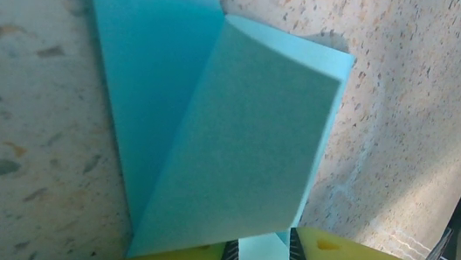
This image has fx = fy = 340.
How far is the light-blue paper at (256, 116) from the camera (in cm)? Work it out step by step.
Physical span ≈ 4.5 cm
Edge pixels: (116, 135), (339, 105)
Span in the image = √((339 - 116)² + (135 - 105)²) = 225 px
Distance from the camera = focal length · physical span / span in the image = 340 · 4.5 / 225 = 6.8 cm
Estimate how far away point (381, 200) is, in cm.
19.9
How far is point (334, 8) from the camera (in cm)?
9.1
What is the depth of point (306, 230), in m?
0.085
